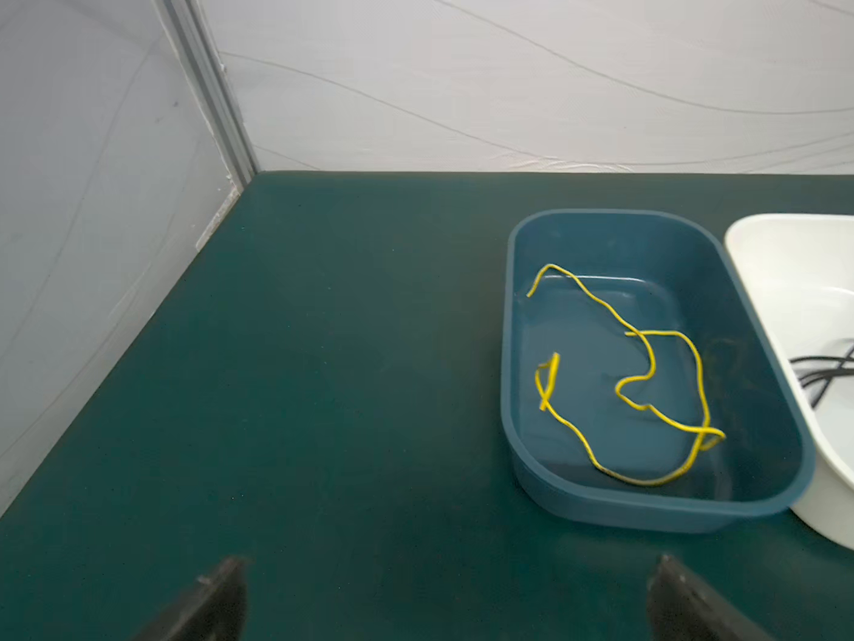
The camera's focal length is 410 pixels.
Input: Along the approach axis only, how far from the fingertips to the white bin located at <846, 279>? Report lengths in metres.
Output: 0.274 metres.
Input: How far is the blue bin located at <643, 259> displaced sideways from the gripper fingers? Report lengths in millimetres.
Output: 185 millimetres to the right.
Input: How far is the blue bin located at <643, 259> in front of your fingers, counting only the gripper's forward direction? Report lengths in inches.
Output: 11.9 inches.
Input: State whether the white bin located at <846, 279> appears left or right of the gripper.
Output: Right.
